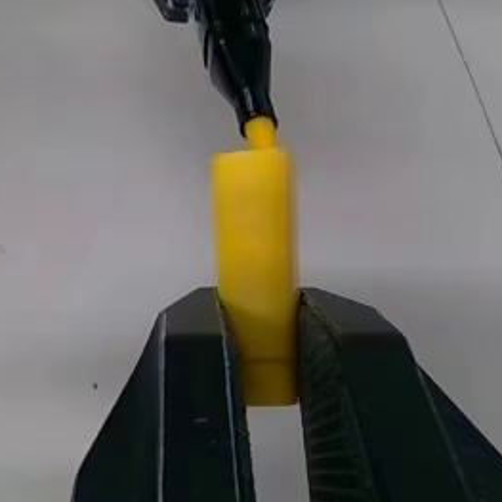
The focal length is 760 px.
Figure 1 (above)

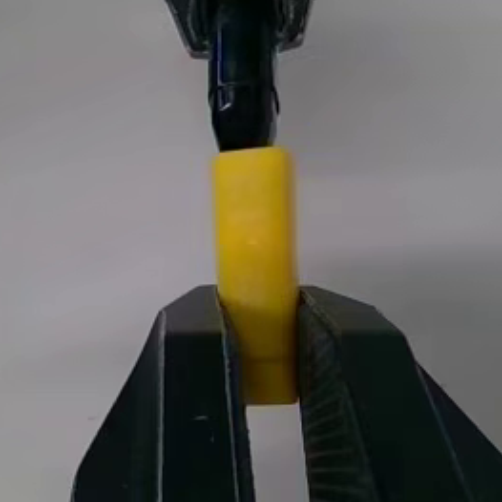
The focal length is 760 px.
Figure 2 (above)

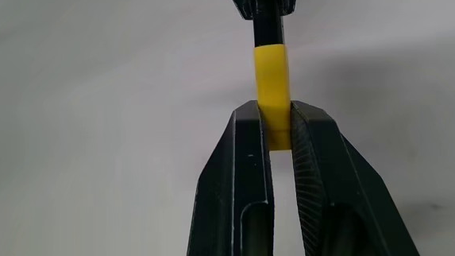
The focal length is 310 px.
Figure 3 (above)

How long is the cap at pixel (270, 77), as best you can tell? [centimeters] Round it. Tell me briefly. around 3 cm
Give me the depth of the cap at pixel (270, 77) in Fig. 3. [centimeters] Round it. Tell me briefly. Approximately 9 cm.
